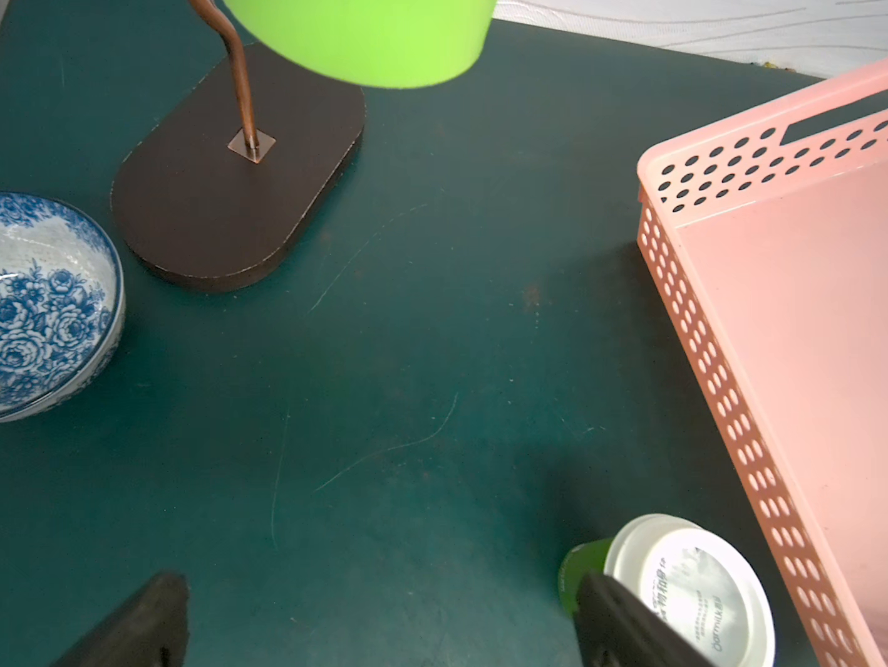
- How far is the dark stand near (x=216, y=193) laterally from where the fingertips are?
- It's 11.1 centimetres to the left.
- How far is the basket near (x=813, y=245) laterally from where the fingertips are?
- It's 31.3 centimetres to the right.
- i need the depth for the basket
- Somewhere near 30.5 centimetres.
- How far ahead along the tool axis is the dark stand near (x=216, y=193) from the TCP?
- Close to 23.5 centimetres.
